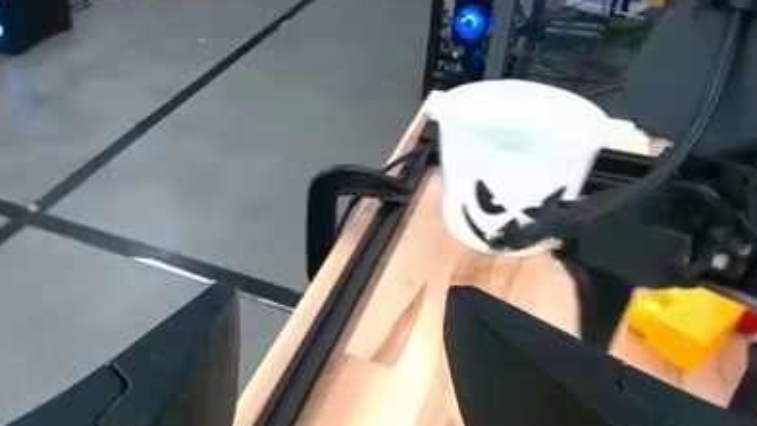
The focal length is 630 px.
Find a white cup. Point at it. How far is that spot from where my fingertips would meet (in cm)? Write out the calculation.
Where the fingertips would meet: at (350, 316), depth ≈ 11.0 cm
White cup: at (522, 130), depth ≈ 59.2 cm
Ahead = object depth - fingertip depth = 59.2 - 11.0 = 48.2 cm
Right of the fingertips ≈ 20.9 cm
Down from the fingertips ≈ -9.2 cm
Straight-line distance = √(ahead² + right² + down²) = √(48.2² + 20.9² + (-9.2)²) = 53.3 cm
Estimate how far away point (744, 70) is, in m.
0.23
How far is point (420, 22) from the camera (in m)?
3.47
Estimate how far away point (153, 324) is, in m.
1.68
